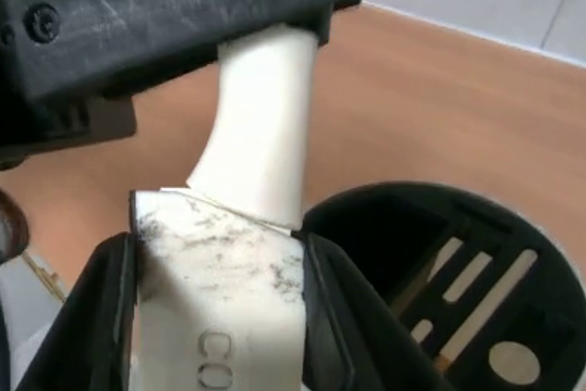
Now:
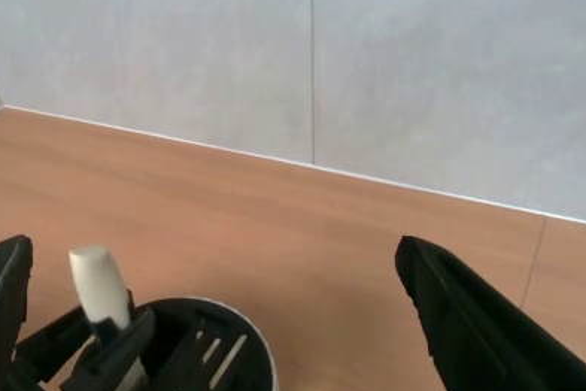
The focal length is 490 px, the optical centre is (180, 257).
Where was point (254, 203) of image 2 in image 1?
[444, 93]
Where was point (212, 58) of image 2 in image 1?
out of view
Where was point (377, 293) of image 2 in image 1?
out of view
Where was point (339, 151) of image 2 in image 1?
[584, 34]
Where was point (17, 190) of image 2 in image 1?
hidden
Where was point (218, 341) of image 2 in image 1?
[496, 250]
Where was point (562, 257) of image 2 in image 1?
out of view
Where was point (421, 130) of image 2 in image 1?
out of view
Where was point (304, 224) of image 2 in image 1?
[513, 127]
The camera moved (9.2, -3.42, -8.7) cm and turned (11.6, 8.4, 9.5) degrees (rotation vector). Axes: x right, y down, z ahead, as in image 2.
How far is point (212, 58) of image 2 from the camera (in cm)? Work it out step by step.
In image 1: out of view, so can't triangulate
Estimated depth ~ 75.1 cm
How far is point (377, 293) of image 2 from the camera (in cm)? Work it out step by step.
In image 1: out of view, so can't triangulate
Estimated depth ~ 59.6 cm
